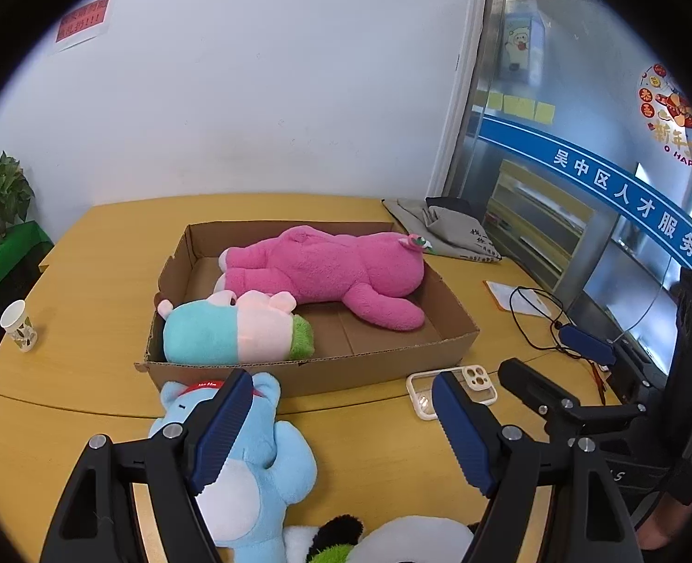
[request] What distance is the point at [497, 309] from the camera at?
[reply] 56.3 cm.
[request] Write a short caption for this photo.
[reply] A robot gripper reaches over a table with plush toys, some of them lying in an open cardboard box.
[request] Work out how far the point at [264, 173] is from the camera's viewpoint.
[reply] 80.4 cm.
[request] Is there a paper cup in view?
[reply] Yes, at the left edge.
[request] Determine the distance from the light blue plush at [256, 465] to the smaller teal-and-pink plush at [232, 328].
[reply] 13.7 cm.
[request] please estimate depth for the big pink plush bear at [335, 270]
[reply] 42.3 cm.
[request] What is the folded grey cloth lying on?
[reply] The yellow table.
